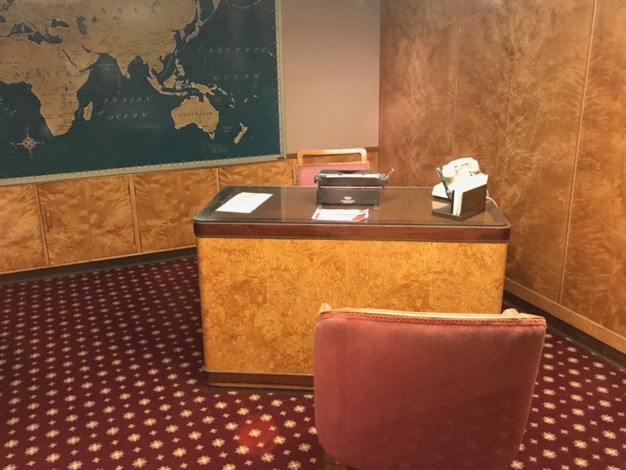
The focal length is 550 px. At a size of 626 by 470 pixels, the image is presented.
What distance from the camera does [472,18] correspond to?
3837 mm

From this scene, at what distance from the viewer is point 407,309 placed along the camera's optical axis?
259 cm

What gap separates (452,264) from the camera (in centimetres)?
249

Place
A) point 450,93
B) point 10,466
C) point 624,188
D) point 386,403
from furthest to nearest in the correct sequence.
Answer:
1. point 450,93
2. point 624,188
3. point 10,466
4. point 386,403

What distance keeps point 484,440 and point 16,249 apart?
396 cm

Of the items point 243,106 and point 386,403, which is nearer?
point 386,403

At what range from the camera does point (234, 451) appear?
2.38 metres

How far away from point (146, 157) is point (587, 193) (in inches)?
129

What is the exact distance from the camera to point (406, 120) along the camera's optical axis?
4.83 meters

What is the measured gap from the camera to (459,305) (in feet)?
8.34

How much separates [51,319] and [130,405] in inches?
52.3

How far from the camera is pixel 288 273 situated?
2.61 meters

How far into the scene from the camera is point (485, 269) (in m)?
2.48

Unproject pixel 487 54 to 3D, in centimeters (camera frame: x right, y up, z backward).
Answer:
(117, 121, -373)

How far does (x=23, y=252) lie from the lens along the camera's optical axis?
4.33m

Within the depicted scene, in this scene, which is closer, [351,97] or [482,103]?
[482,103]

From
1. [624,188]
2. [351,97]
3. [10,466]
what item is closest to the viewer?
[10,466]

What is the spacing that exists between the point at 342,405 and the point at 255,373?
1288mm

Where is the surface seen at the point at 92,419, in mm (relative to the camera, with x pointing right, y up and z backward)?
(-1051, -877, -2619)

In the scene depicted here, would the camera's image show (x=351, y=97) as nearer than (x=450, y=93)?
No

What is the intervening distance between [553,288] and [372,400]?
229 centimetres

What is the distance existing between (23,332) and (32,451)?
1318mm

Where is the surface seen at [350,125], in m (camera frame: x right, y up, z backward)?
(0.36, 1.04, -5.28)
